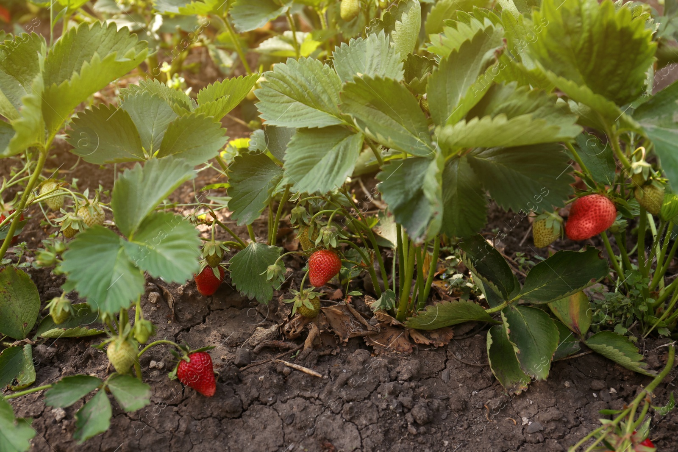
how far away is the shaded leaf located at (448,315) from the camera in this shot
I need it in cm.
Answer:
Roughly 43.9 centimeters.
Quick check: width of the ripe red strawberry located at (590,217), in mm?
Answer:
Just about 25 millimeters.
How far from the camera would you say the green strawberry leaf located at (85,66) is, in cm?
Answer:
37.0 centimeters, roughly.
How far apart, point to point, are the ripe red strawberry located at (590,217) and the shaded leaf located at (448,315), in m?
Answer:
Somewhere around 0.108 meters.
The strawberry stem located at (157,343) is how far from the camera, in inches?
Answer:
Roughly 16.3 inches.
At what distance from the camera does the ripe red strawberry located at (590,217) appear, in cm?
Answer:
Maybe 40.7 centimeters.
